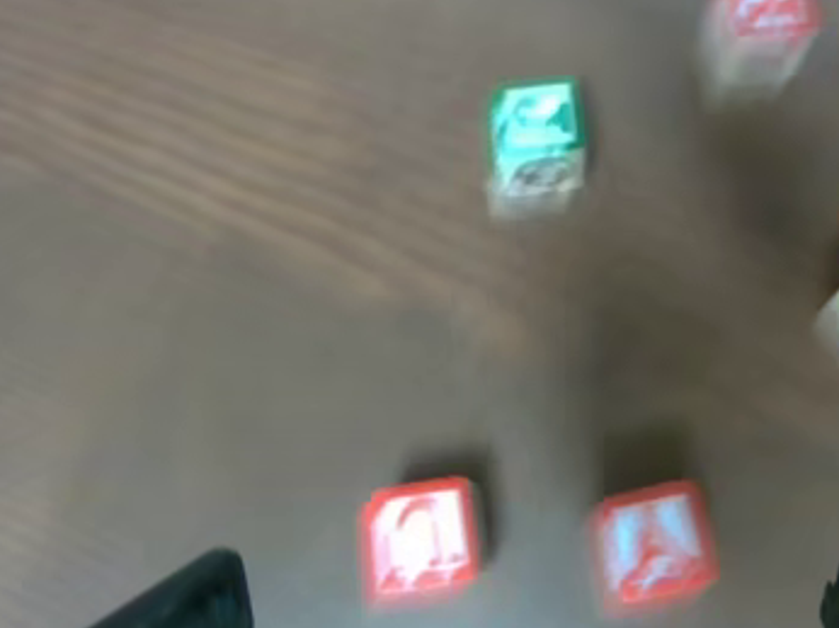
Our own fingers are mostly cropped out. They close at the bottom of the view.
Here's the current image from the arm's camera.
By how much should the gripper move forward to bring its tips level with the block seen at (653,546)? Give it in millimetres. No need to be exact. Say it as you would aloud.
one hundred seven millimetres
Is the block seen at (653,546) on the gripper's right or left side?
right
